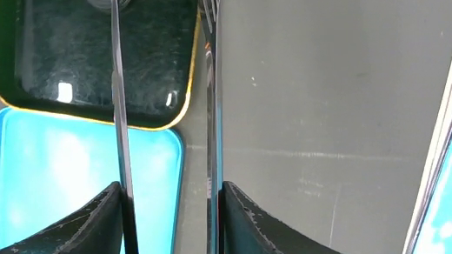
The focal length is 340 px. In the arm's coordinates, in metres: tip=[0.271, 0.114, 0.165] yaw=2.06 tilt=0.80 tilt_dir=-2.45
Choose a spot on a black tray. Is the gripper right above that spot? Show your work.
Black tray: pixel (52, 38)
Where the gripper would land: (208, 149)
Offset right in the image ≈ -0.142 m
Offset up in the image ≈ 0.097 m
Image right, in the arm's axes = (cos(yaw), sin(yaw)) = (cos(2.06), sin(2.06)) = (-0.470, 0.883)
Image up, in the arm's axes = (-sin(yaw), cos(yaw)) = (-0.883, -0.470)
Move = offset right × image right + offset up × image up = -0.142 × (-0.470, 0.883) + 0.097 × (-0.883, -0.470) = (-0.019, -0.171) m
New position = tip + move = (0.271, 0.114) + (-0.019, -0.171) = (0.252, -0.057) m
Distance to move = √((-0.019)² + (-0.171)²) = 0.172 m
Lined up (within 0.02 m)? 0.172 ≥ 0.02, so no
